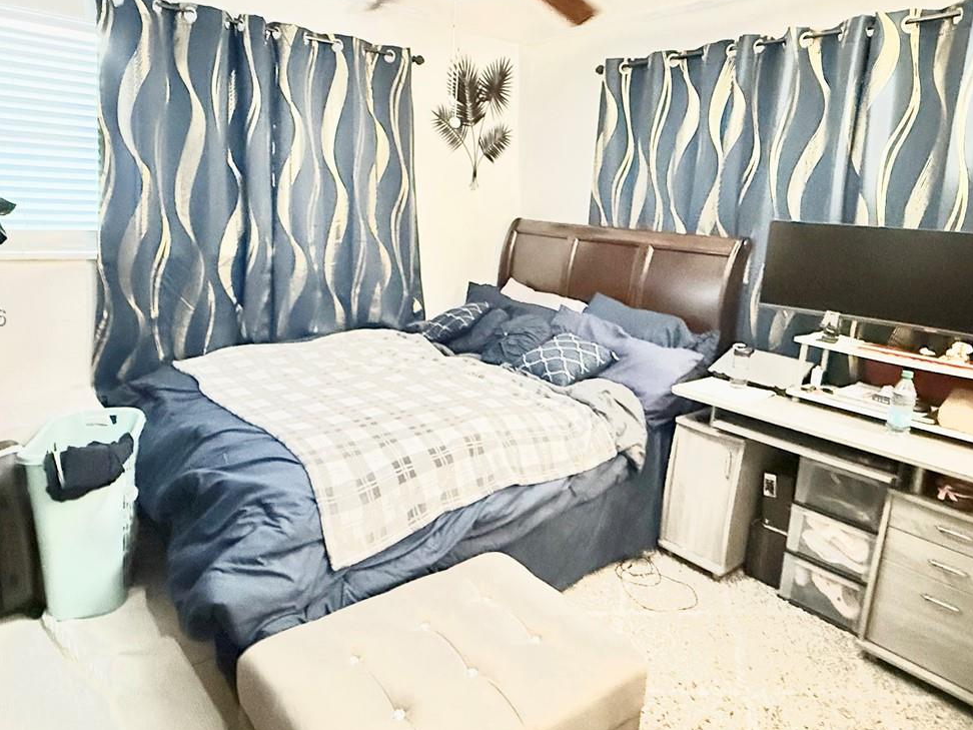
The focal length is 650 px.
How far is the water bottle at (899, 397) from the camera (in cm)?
231.4
